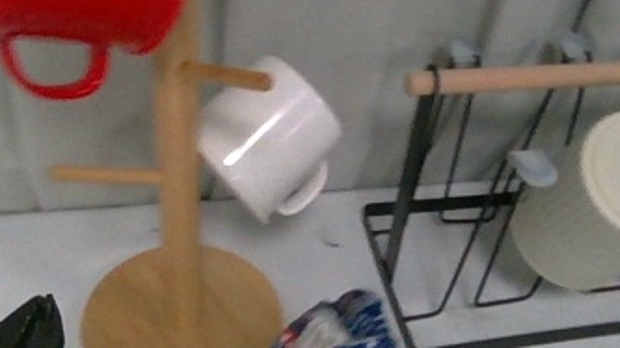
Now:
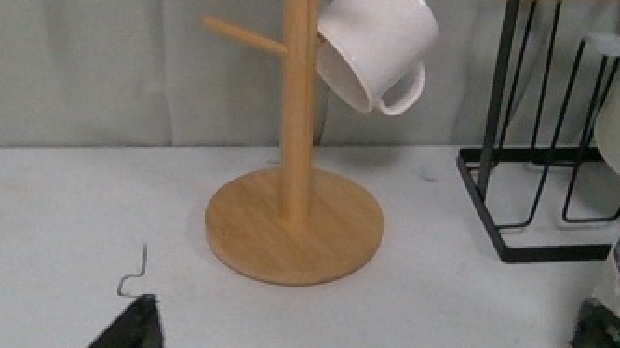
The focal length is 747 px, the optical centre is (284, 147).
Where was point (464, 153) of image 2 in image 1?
[371, 209]
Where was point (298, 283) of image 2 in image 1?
out of view
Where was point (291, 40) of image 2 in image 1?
[168, 170]
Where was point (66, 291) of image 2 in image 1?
out of view
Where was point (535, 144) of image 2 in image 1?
[445, 197]
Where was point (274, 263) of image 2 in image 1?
out of view
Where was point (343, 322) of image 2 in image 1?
out of view
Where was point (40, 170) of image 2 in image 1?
out of view
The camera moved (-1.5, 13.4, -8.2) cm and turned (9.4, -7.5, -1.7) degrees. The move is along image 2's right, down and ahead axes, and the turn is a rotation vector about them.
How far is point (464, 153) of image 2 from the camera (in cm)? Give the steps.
Match in image 1: (371, 209)
Lens distortion: small
Without the rotation = (371, 209) rotated by (-9.4, 7.5, 1.7) degrees = (473, 343)
Shift in y = 343 − 153 = 190 px
Pixels from centre = 343 − 147 = 196 px
Depth = (focal length × move down − pixels from centre × move ahead) / shift = (747 × 13.4 − 196 × (-8.2)) / 190 = (10009.8 − (-1607.2)) / 190 = 11617 / 190 = 61.1 cm
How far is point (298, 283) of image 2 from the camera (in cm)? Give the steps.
Match in image 1: out of view, so can't triangulate
Estimated depth ≈ 47.7 cm
